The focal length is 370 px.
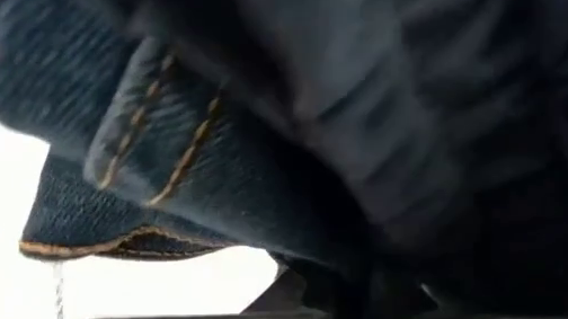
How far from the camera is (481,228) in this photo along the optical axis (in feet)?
0.25

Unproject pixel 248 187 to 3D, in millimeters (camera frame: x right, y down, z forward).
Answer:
(-7, 6, 72)

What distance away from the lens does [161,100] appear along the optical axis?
0.07 metres

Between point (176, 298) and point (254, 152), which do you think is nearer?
point (254, 152)

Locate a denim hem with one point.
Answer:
[120, 240]

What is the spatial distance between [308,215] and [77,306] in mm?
166

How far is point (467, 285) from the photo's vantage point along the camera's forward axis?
3.10 inches

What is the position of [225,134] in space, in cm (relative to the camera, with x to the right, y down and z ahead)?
(-1.1, -0.5, 7.0)

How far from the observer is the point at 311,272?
0.07m

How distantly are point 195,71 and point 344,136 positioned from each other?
0.03 metres

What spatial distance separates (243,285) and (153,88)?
0.21 metres

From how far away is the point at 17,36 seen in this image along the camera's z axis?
0.07 meters

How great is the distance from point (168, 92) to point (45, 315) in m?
0.17

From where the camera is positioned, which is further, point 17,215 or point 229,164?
point 17,215

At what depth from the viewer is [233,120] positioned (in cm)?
7.0

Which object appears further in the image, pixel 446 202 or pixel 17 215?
pixel 17 215

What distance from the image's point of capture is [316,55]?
6.3cm

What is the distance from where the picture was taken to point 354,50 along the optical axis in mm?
62
